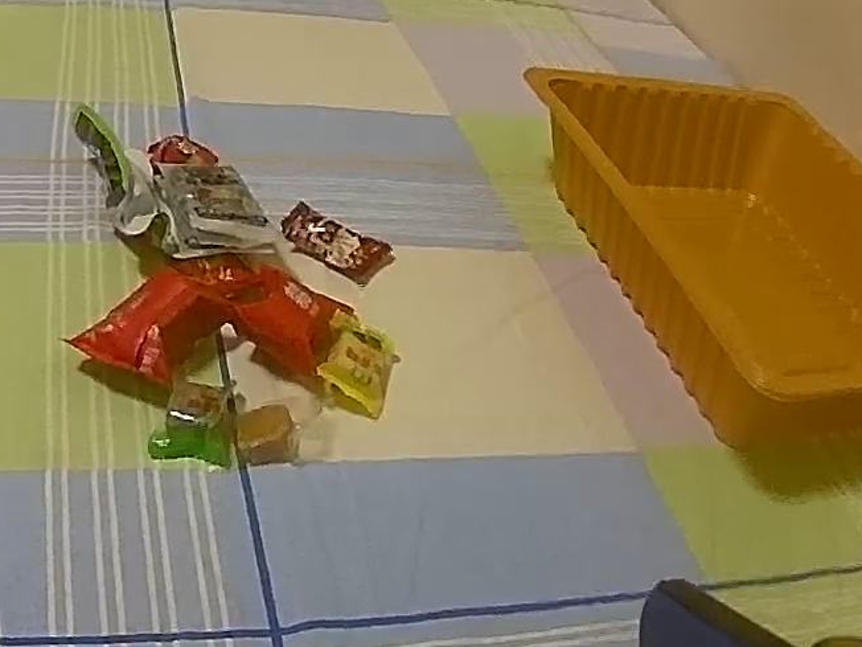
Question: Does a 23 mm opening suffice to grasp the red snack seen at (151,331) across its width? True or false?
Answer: false

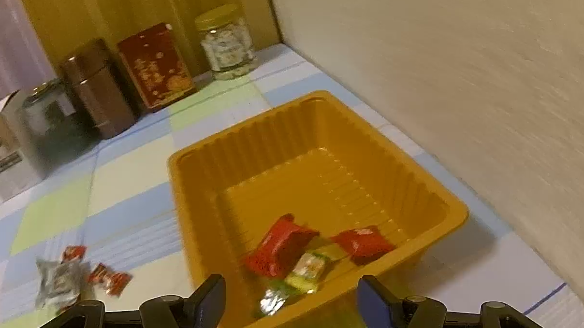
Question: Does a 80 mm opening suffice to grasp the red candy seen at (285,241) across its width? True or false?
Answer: true

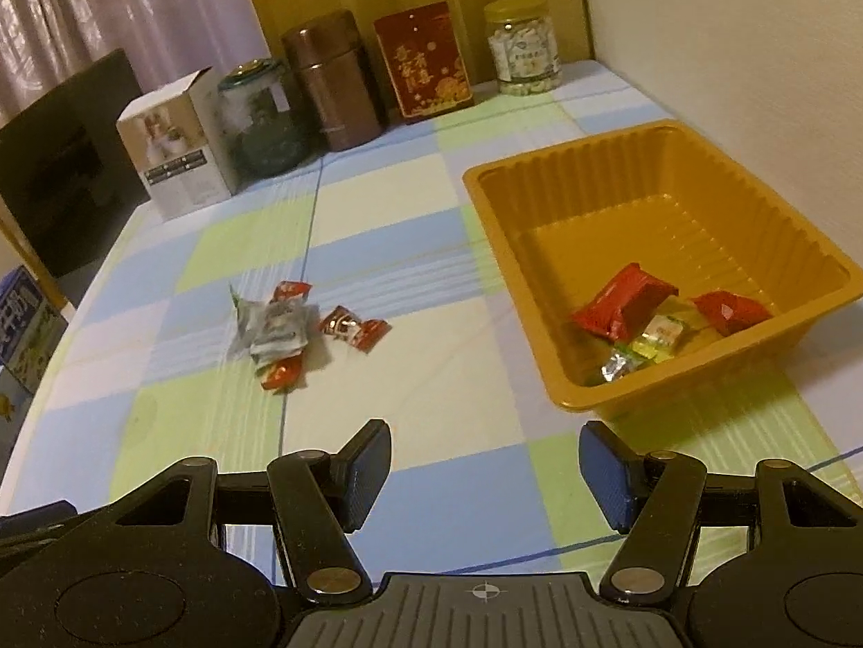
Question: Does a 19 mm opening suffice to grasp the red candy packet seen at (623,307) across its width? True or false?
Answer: false

